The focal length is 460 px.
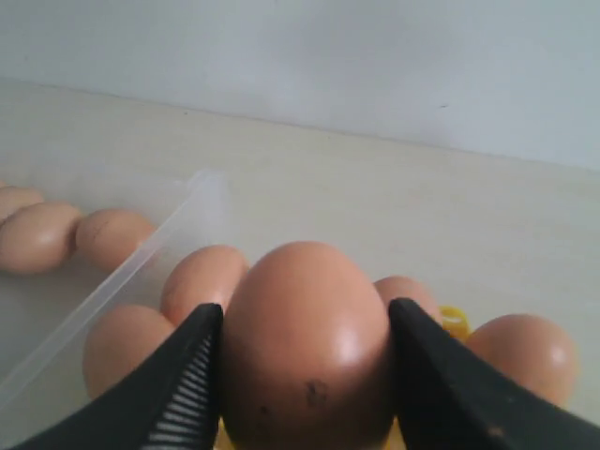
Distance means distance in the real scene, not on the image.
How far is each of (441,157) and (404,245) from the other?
0.131 meters

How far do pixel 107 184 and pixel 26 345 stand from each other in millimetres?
112

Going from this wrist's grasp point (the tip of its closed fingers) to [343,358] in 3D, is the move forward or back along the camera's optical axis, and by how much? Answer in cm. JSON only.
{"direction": "back", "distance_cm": 3.1}

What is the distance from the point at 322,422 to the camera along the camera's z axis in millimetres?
87

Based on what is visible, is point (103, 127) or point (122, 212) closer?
point (122, 212)

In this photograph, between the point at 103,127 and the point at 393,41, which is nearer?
the point at 393,41

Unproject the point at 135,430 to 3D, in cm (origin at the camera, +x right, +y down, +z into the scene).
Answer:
(-2.3, 3.2, 6.6)

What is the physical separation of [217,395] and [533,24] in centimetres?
35.8

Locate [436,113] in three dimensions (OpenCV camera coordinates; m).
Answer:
(0.126, -0.085, 0.422)

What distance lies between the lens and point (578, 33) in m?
0.341

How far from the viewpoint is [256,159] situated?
435 millimetres

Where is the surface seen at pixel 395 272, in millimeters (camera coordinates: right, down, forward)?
(66, 44, 316)

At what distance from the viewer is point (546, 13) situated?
1.117ft

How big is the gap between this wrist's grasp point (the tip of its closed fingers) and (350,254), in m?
0.214

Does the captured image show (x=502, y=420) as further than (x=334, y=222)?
No

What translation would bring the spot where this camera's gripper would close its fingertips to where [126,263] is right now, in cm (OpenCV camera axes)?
(-8.6, -0.6, 10.8)

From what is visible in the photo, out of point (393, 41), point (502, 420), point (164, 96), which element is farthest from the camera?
point (164, 96)

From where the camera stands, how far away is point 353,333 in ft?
0.303

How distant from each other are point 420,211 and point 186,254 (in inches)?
7.54

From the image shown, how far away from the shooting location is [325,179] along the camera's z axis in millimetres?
407

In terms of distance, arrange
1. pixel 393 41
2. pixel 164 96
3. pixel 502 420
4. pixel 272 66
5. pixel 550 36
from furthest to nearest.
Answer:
1. pixel 164 96
2. pixel 272 66
3. pixel 393 41
4. pixel 550 36
5. pixel 502 420

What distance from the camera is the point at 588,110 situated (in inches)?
14.71

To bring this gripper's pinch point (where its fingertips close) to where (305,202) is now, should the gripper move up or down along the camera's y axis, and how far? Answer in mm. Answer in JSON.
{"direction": "up", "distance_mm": 38}

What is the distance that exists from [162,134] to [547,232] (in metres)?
0.363

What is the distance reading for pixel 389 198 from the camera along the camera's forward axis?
38.2 cm

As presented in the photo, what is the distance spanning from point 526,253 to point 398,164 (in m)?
0.137

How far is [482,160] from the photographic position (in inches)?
16.64
